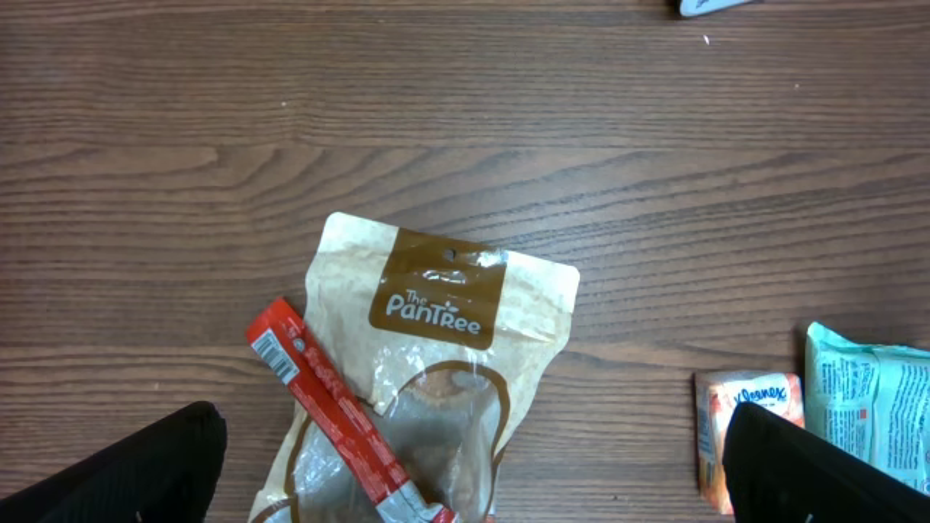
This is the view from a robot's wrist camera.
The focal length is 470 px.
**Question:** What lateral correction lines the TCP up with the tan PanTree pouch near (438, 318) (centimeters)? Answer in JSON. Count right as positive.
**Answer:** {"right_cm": -1.6}

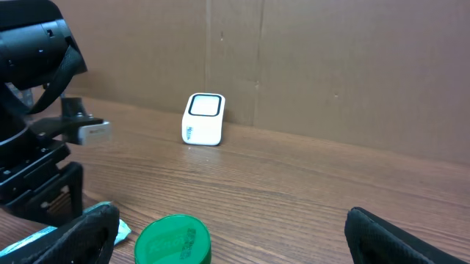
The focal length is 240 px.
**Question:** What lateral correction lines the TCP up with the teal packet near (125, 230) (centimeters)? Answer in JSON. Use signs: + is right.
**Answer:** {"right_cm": -13.5}

